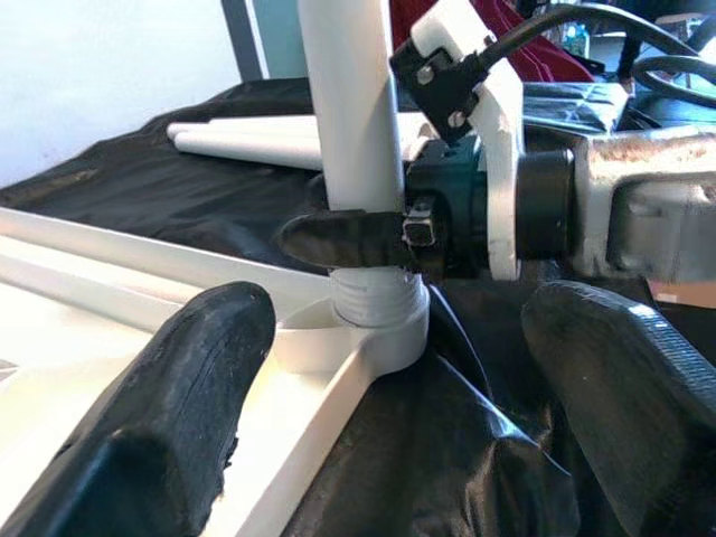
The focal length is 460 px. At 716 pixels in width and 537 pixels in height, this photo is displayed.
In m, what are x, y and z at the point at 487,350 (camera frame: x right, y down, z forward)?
(0.069, 0.047, 0.255)

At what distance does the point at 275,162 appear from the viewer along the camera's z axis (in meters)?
0.508

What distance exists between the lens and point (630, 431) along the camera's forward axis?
69 millimetres

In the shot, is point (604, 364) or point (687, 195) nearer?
point (604, 364)

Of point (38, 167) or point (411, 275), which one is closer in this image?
point (411, 275)

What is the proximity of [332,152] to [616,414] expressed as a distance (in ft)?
0.487

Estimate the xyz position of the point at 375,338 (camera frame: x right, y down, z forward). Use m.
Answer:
(0.006, 0.036, 0.230)

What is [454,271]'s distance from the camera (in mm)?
202

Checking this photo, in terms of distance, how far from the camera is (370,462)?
0.210m

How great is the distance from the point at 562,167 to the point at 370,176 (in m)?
0.075

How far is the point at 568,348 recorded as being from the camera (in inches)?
3.42

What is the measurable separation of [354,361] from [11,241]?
0.365 m

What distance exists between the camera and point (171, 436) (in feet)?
0.191

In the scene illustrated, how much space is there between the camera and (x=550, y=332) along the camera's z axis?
0.093 m

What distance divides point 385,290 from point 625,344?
15.1 cm

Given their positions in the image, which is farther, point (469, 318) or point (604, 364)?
point (469, 318)

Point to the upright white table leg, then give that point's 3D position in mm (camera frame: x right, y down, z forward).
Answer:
(348, 102), at (-6, -65, 179)

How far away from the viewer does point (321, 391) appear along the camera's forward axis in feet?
0.765
